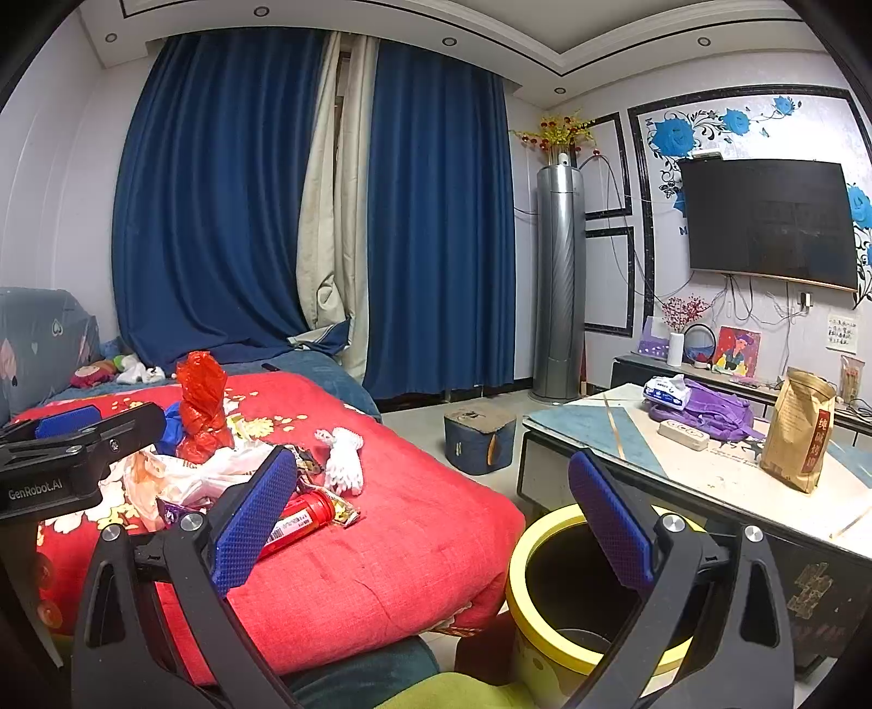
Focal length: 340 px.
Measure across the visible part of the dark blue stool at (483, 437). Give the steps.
True size: about 31.5 cm
Opposite edges: (445, 439), (514, 437)
Apparent size = sqrt((514 - 445)^2 + (439 - 437)^2) = 69 px
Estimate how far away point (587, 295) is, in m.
2.383
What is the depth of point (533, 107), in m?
2.274
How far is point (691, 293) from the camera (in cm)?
162.9
